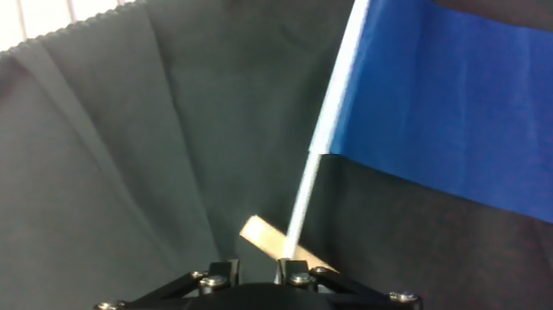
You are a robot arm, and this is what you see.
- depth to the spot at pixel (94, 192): 32 cm
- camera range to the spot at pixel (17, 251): 31 cm
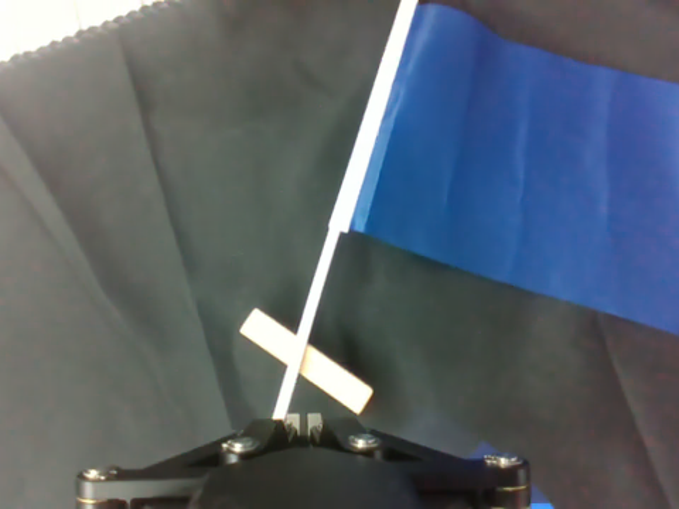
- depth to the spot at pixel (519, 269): 36 cm
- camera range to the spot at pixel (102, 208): 36 cm
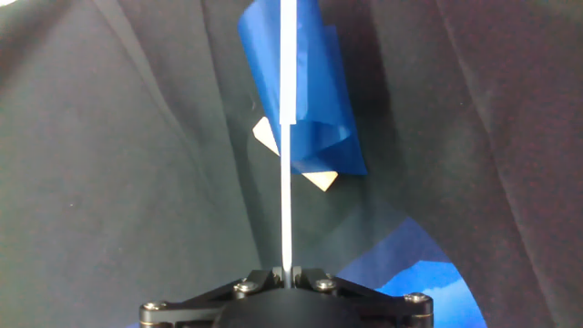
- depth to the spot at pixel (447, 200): 34 cm
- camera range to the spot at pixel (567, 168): 34 cm
